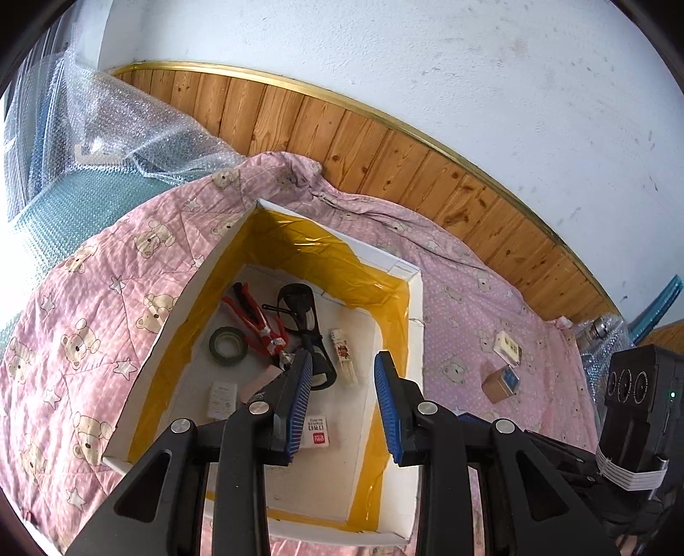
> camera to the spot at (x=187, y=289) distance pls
approx. 19.2 cm
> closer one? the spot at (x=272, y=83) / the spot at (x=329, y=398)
the spot at (x=329, y=398)
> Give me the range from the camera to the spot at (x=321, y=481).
approx. 23.3 cm
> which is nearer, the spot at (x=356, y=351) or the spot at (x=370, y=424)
the spot at (x=370, y=424)
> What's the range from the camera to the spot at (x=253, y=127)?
approx. 47.9 cm
